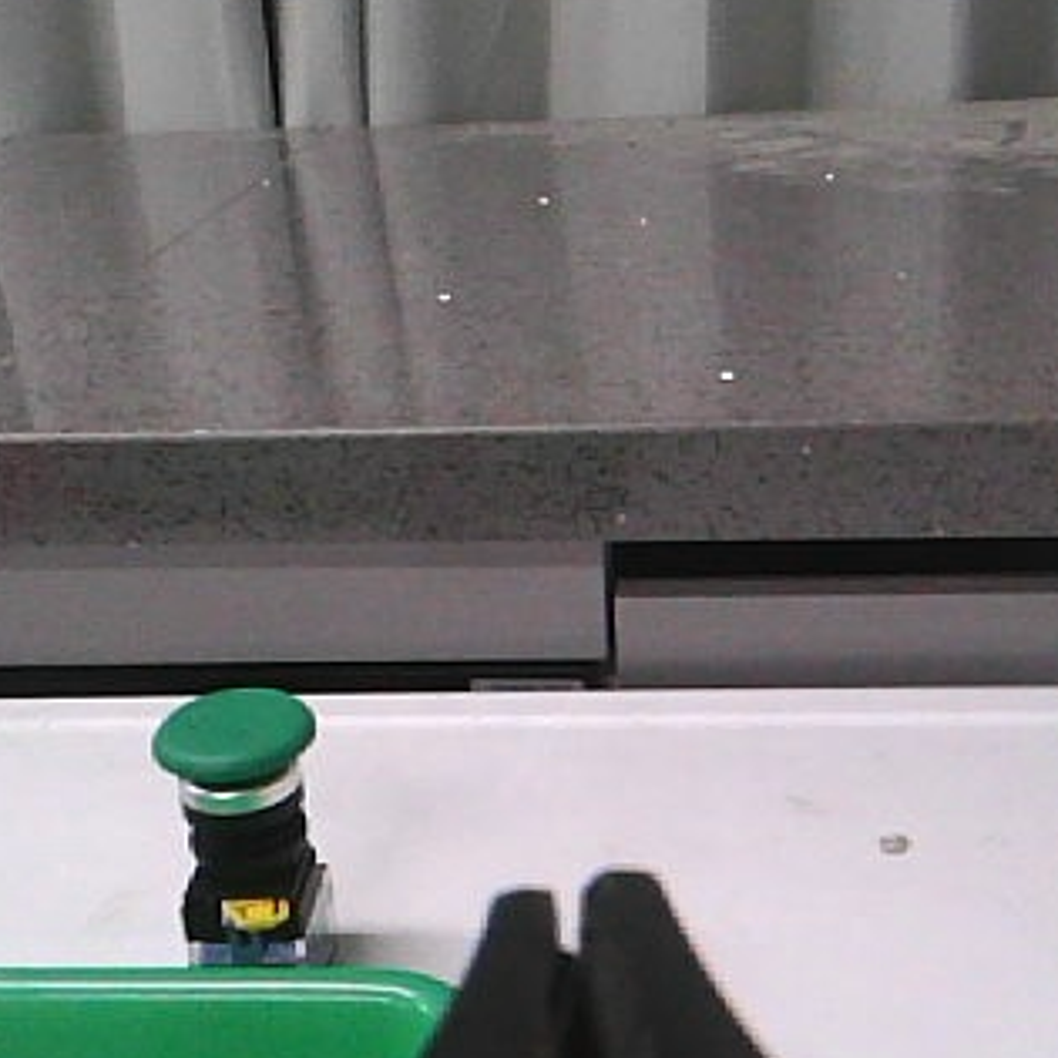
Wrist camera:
In the real world, how wide is the green button? Give it in cm. A rough figure will do.
4 centimetres
